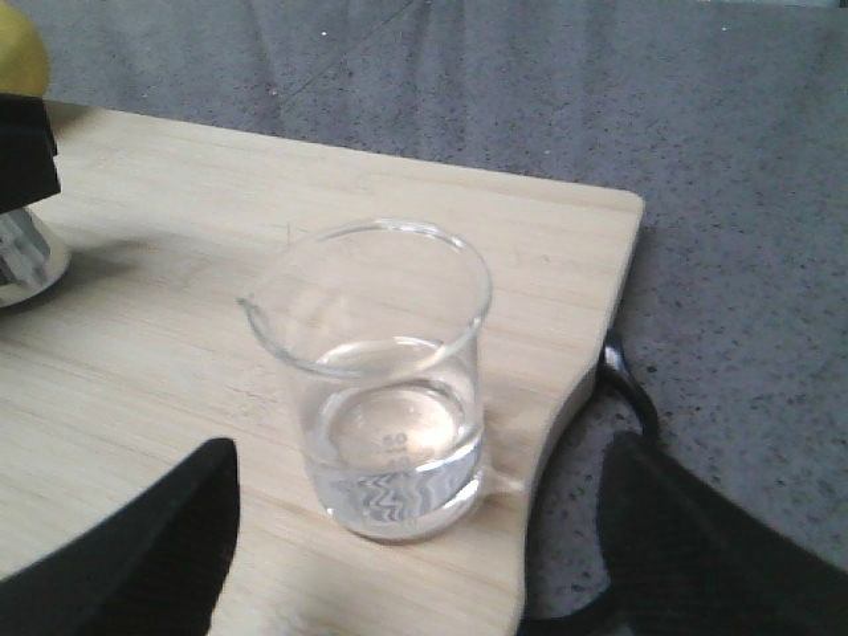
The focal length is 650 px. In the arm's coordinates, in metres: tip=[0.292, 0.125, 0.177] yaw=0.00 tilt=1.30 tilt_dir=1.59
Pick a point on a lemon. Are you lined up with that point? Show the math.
Lemon: pixel (24, 65)
Spot straight below the gripper: (448, 599)
Gap right in the picture ~ -0.188 m
Gap up in the picture ~ 0.248 m
Picture right, in the arm's axes = (cos(yaw), sin(yaw)) = (cos(0.00), sin(0.00)) = (1.000, 0.000)
Picture up, in the arm's axes = (-sin(yaw), cos(yaw)) = (0.000, 1.000)
Move = gap right * picture right + gap up * picture up = -0.188 * (1.000, 0.000) + 0.248 * (0.000, 1.000) = (-0.188, 0.248) m
Goal = tip + move = (0.292, 0.125) + (-0.188, 0.248) = (0.104, 0.373) m
Length of the move = sqrt((-0.188)**2 + 0.248**2) = 0.311 m
Lined up (within 0.02 m)? 0.311 >= 0.02, so no
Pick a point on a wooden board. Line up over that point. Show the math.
Wooden board: pixel (134, 363)
Spot straight below the gripper: (448, 599)
Gap right in the picture ~ -0.095 m
Gap up in the picture ~ 0.080 m
Picture right, in the arm's axes = (cos(yaw), sin(yaw)) = (cos(0.00), sin(0.00)) = (1.000, 0.000)
Picture up, in the arm's axes = (-sin(yaw), cos(yaw)) = (0.000, 1.000)
Move = gap right * picture right + gap up * picture up = -0.095 * (1.000, 0.000) + 0.080 * (0.000, 1.000) = (-0.095, 0.080) m
Goal = tip + move = (0.292, 0.125) + (-0.095, 0.080) = (0.197, 0.205) m
Length of the move = sqrt((-0.095)**2 + 0.080**2) = 0.124 m
Lined up to begin with (within 0.02 m)? 0.124 >= 0.02, so no
